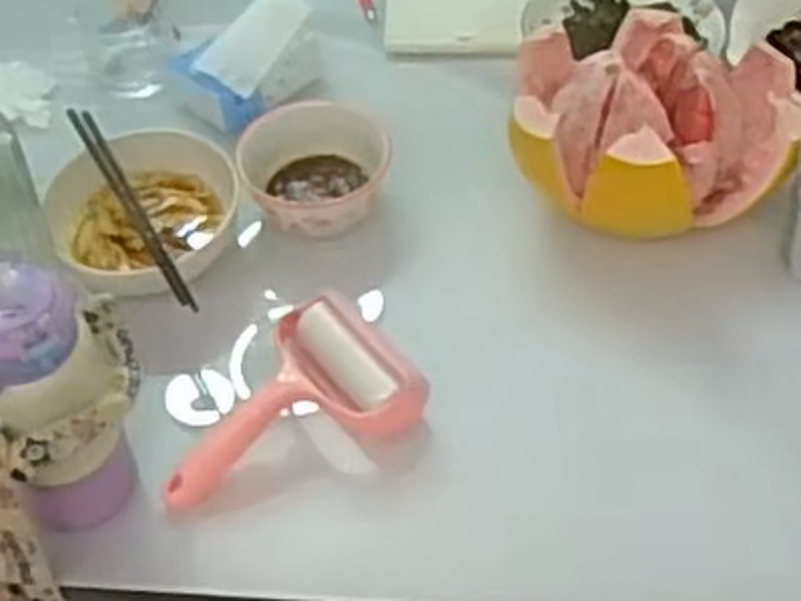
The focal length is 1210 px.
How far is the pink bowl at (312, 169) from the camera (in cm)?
101.0
